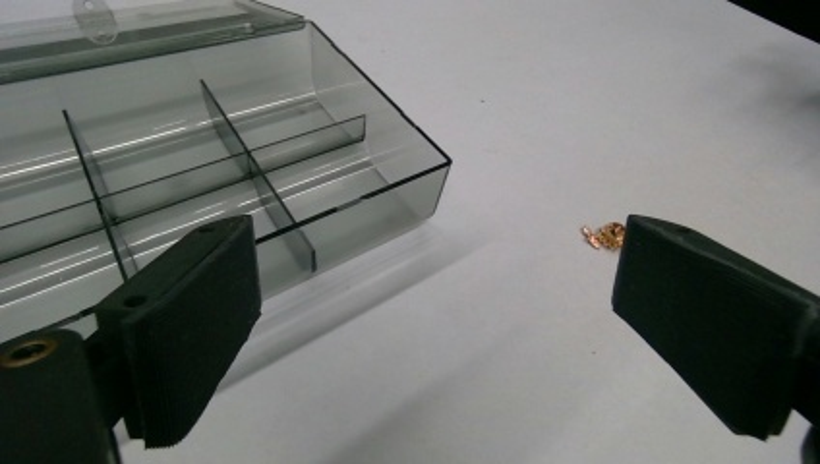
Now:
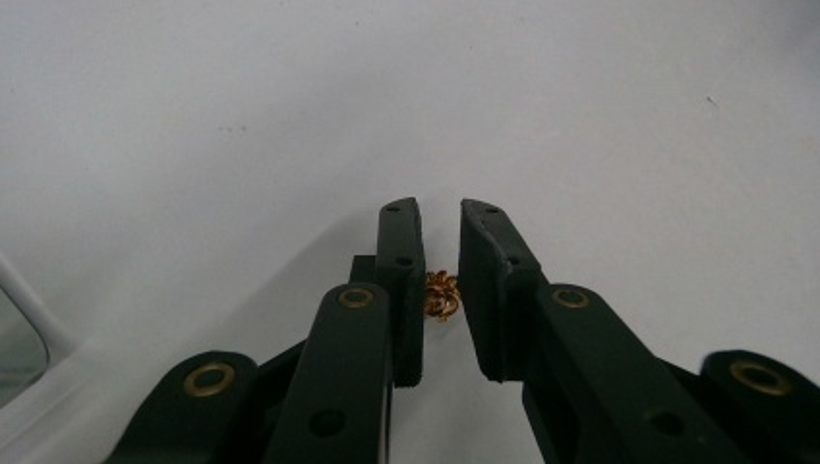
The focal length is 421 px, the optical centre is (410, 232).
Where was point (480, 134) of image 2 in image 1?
[612, 170]
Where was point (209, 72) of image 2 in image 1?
[476, 125]
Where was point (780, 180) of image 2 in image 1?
[804, 222]
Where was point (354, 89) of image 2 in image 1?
[545, 142]
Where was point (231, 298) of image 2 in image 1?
[493, 212]
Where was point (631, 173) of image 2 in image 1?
[702, 201]
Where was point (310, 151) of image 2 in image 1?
[526, 162]
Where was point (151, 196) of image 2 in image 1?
[454, 166]
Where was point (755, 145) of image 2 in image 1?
[783, 202]
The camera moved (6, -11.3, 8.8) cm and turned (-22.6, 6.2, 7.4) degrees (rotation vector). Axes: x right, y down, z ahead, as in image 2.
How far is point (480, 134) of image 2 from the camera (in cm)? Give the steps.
Same point in image 1: (612, 170)
Lens distortion: small
Without the rotation = (612, 170) rotated by (22.6, -6.2, -7.4) degrees = (564, -40)
Parallax in y = -40 - 134 = -174 px
Pixels from centre = -40 - 232 = -272 px
Depth = (focal length × move down - pixels from centre × move ahead) / parallax = (421 × (-11.3) - (-272) × 8.8) / (-174) = (-4757.3 - (-2393.6)) / (-174) = -2363.7 / (-174) = 13.6 cm
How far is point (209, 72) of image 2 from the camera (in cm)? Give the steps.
Same point in image 1: (476, 125)
Lens distortion: small
Without the rotation = (476, 125) rotated by (22.6, -6.2, -7.4) degrees = (409, -88)
Parallax in x = 409 - 209 = 200 px
Pixels from centre = 409 - 410 = -1 px
Depth = (focal length × move right - pixels from centre × move ahead) / parallax = (421 × 6 - (-1) × 8.8) / 200 = (2526 - (-8.8)) / 200 = 2534.8 / 200 = 12.7 cm
